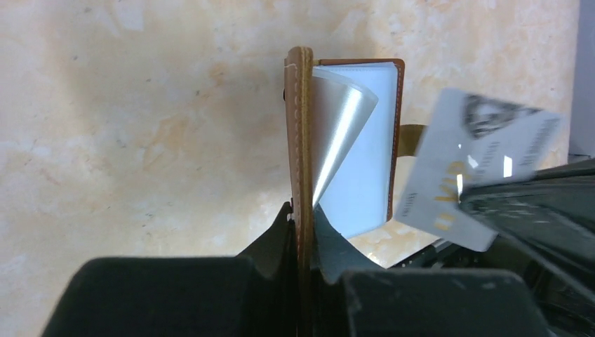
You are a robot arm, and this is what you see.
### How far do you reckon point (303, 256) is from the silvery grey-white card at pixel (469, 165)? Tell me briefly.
The distance is about 4.5 in.

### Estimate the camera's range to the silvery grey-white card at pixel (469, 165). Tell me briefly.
The silvery grey-white card at pixel (469, 165) sits about 6.1 in away.

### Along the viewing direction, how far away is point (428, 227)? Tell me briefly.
Around 7.1 in.

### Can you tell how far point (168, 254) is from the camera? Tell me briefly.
About 7.9 in.

